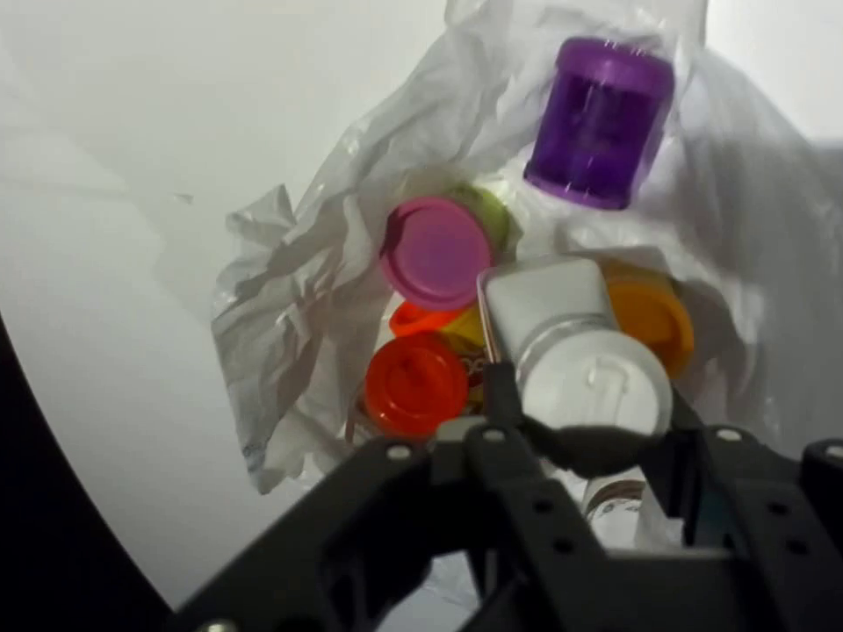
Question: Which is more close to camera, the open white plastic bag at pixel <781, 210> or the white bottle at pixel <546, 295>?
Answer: The white bottle.

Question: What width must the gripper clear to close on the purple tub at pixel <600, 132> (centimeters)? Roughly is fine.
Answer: 5 cm.

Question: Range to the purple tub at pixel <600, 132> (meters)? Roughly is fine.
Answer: 0.25 m.

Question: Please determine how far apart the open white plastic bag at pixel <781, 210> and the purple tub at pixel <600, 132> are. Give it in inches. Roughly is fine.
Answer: 3 in.

